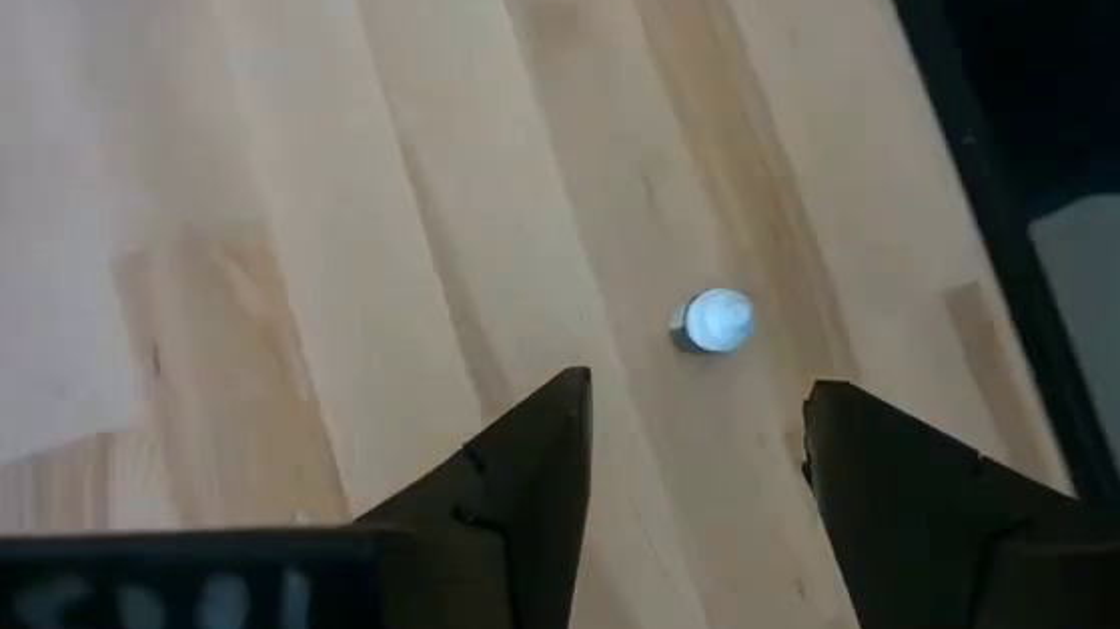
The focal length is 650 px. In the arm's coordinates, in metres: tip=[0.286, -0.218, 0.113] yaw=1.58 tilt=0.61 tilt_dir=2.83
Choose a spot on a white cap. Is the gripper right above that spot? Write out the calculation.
White cap: at (718, 311)
Where the gripper would land: (613, 417)
Gap right in the picture ≈ 0.020 m
Gap up in the picture ≈ 0.026 m
Picture right, in the arm's axes = (cos(yaw), sin(yaw)) = (cos(1.58), sin(1.58)) = (-0.009, 1.000)
Picture up, in the arm's axes = (-sin(yaw), cos(yaw)) = (-1.000, -0.009)
Move = gap right × picture right + gap up × picture up = 0.020 × (-0.009, 1.000) + 0.026 × (-1.000, -0.009) = (-0.026, 0.020) m
New position = tip + move = (0.286, -0.218) + (-0.026, 0.020) = (0.260, -0.198) m
Length of the move = √((-0.026)² + 0.020²) = 0.033 m
Lined up (within 0.02 m)? 0.033 ≥ 0.02, so no
